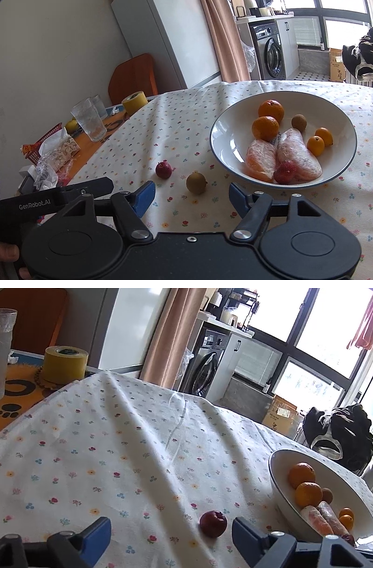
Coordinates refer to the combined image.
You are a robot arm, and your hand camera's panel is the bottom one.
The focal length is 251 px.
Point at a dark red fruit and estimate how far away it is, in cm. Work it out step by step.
Position in the image: (213, 523)
Edges: (203, 514), (222, 534)
Apparent size = sqrt((222 - 203)^2 + (534 - 514)^2) = 28 px
Real size ≈ 2.5 cm
Depth = focal length * real size / apparent size = 251 * 2.5 / 28 = 22.4 cm
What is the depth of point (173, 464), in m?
0.29
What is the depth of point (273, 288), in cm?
212.9
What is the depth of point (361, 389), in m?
1.84
